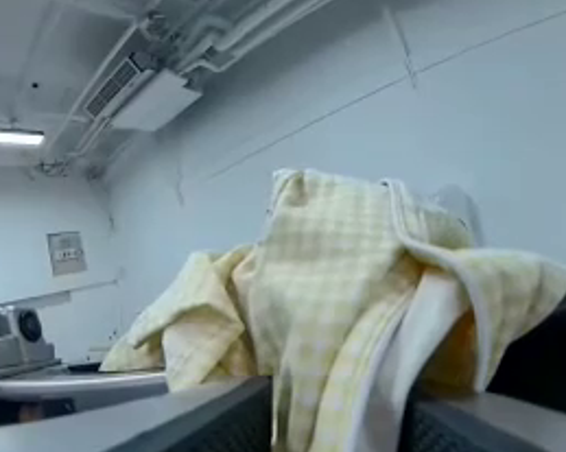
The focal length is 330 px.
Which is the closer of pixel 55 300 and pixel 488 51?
pixel 488 51

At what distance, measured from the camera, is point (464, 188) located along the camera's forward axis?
5.773 ft

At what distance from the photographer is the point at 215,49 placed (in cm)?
222.9

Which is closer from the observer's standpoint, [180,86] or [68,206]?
[180,86]

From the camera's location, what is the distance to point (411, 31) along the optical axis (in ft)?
6.076

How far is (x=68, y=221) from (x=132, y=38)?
2580 millimetres

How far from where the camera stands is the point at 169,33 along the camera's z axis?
2428 millimetres

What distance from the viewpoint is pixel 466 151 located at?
1728mm

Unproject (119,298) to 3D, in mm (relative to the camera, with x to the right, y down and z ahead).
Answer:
(-2260, 987, 4362)

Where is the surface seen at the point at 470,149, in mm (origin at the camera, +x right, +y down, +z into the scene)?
(1105, -454, 1712)

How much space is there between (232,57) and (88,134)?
2.108 m

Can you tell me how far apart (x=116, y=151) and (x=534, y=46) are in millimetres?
4510

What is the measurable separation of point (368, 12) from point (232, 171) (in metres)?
1.727

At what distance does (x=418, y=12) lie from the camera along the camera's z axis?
180.4 cm

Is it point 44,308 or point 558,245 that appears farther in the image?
point 44,308

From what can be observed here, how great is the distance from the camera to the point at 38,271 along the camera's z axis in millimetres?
3623

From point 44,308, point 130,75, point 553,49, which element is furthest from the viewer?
point 44,308

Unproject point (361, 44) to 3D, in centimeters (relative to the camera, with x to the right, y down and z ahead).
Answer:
(52.8, -128.9, 208.5)

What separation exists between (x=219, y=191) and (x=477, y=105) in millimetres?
2260

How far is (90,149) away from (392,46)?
3.754 metres

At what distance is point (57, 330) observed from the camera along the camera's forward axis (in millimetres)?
3641

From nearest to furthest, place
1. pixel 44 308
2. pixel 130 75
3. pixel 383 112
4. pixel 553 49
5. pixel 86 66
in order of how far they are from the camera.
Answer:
pixel 553 49 < pixel 383 112 < pixel 130 75 < pixel 86 66 < pixel 44 308

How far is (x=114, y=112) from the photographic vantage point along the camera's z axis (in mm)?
2883
